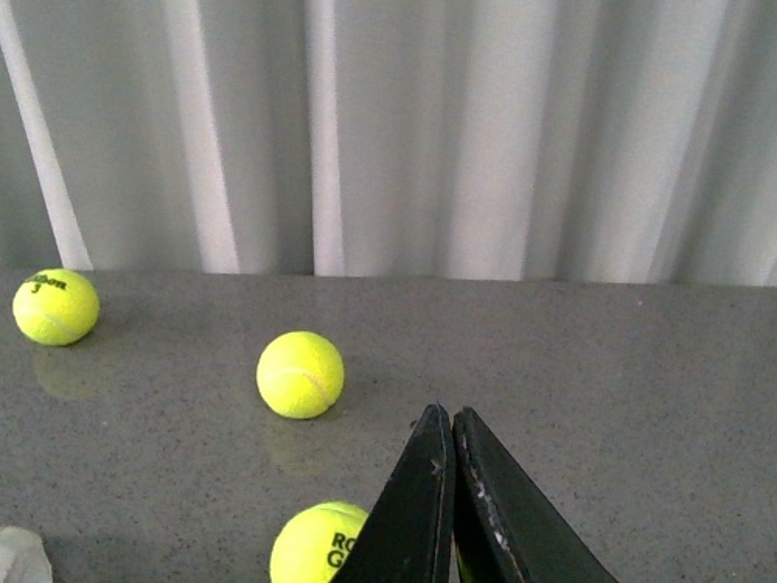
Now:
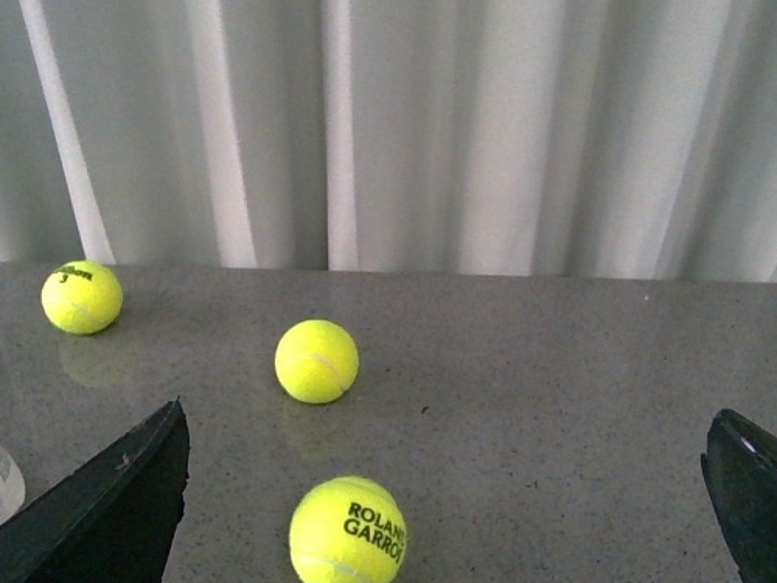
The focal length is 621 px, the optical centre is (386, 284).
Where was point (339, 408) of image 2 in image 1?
[324, 422]
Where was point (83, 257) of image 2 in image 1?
[58, 262]
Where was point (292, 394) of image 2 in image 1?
[275, 409]
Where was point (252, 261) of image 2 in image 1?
[235, 267]
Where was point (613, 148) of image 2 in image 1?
[605, 149]
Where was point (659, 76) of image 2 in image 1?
[653, 76]
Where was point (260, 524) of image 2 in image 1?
[240, 550]
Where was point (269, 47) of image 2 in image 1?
[250, 46]
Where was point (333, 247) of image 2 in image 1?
[319, 252]
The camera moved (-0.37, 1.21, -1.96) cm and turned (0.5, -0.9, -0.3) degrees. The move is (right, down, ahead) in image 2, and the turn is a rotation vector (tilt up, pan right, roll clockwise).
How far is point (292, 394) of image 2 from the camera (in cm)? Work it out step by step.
Match in image 1: (275, 409)
Lens distortion: small
With the camera's turn undone = (275, 409) rotated by (-0.5, 0.9, 0.3) degrees = (284, 414)
Disparity in y = 414 - 394 = 20 px
Pixels from centre = 414 - 284 = 130 px
Depth = (focal length · move down - pixels from centre · move ahead) / disparity = (621 · 1.21 - 130 · (-1.96)) / 20 = (751.41 - (-254.8)) / 20 = 1006.21 / 20 = 50.3 cm
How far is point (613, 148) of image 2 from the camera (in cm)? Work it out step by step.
Match in image 1: (605, 149)
Lens distortion: small
With the camera's turn undone = (605, 149) rotated by (-0.5, 0.9, 0.3) degrees = (616, 155)
Disparity in y = 155 - 148 = 7 px, too small to triangulate
Depth ≈ 67.8 cm
